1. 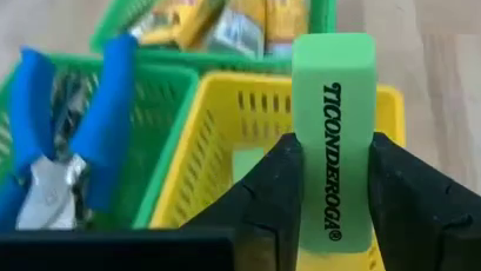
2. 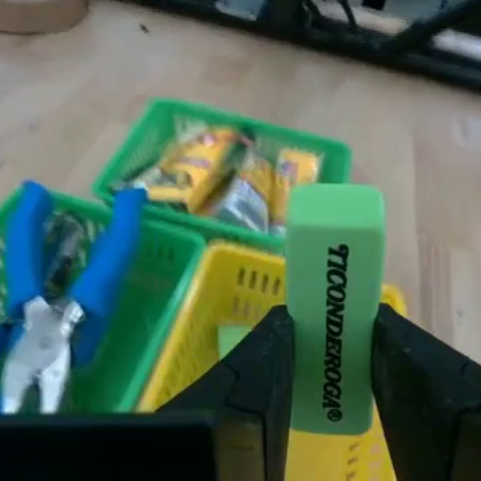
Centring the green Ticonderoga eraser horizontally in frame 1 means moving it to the left.
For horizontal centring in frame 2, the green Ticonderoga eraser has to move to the left.
